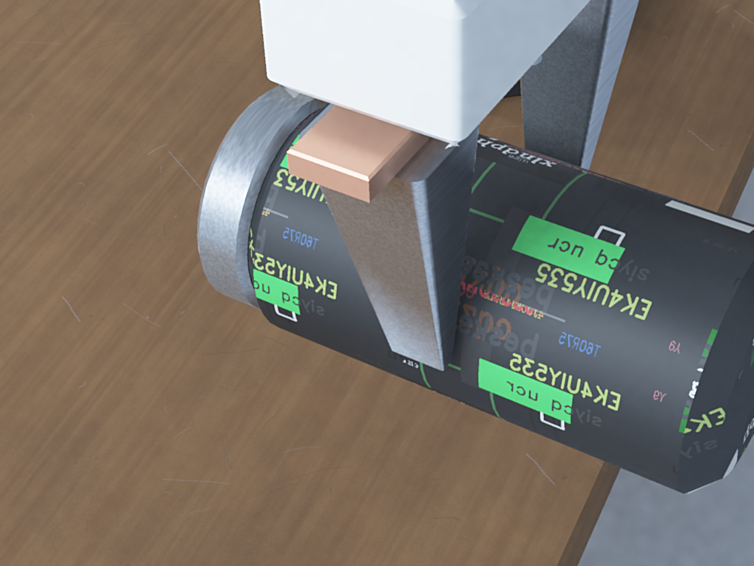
the jar located at 543,302 or the spot at 188,317 in front - the jar located at 543,302
the spot at 324,320 or the spot at 301,519 in front - the spot at 324,320
the spot at 620,436 or the spot at 649,185 in front - the spot at 620,436
range to the spot at 233,352 - 63cm
